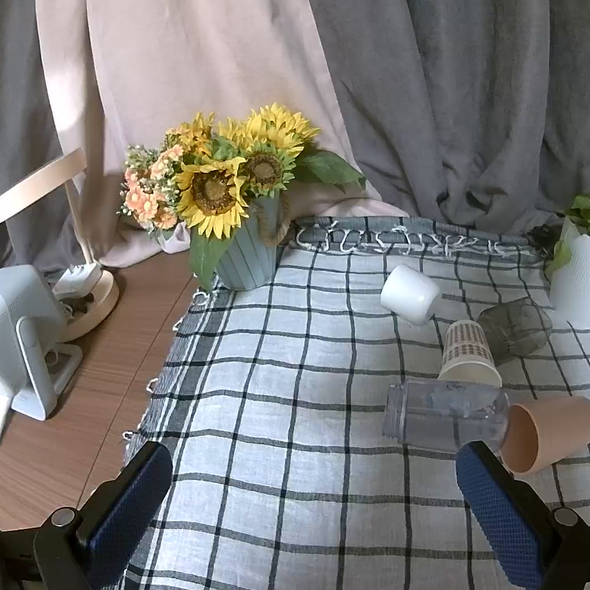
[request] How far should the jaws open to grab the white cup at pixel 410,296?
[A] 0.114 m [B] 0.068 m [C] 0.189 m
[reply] B
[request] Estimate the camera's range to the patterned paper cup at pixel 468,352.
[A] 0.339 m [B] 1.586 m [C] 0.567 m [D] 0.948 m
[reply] A
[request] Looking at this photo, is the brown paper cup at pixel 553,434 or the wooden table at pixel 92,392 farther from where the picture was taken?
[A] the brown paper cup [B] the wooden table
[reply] B
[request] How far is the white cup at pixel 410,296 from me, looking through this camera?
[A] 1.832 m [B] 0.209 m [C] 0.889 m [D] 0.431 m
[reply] D
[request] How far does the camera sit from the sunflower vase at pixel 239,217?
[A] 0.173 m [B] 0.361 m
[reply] B
